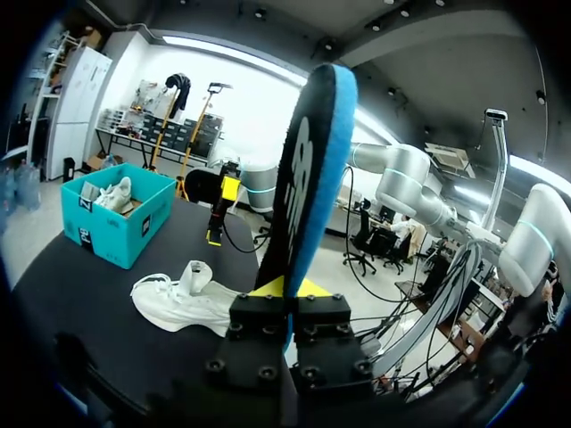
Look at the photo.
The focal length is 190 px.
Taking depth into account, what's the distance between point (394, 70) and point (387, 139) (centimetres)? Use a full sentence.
Going straight from point (394, 70) to point (387, 139) covers 161 cm.

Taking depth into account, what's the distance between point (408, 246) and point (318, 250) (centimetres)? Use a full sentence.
Going straight from point (408, 246) to point (318, 250) covers 216 cm.

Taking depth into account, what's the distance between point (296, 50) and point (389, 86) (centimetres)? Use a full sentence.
Going straight from point (296, 50) to point (389, 86) covers 214 cm.

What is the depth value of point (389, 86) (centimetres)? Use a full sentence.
The camera sees point (389, 86) at a depth of 303 cm.

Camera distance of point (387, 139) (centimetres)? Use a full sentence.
Point (387, 139) sits 361 cm from the camera.

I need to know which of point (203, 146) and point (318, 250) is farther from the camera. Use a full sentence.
When point (203, 146) and point (318, 250) are compared by camera distance, the farther is point (318, 250).

